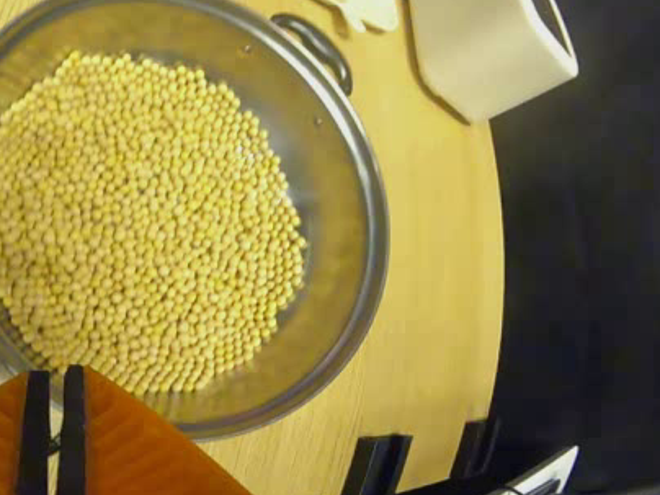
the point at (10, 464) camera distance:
0.08m.
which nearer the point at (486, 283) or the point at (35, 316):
The point at (35, 316).
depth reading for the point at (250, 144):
0.30m.
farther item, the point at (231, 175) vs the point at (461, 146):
The point at (461, 146).
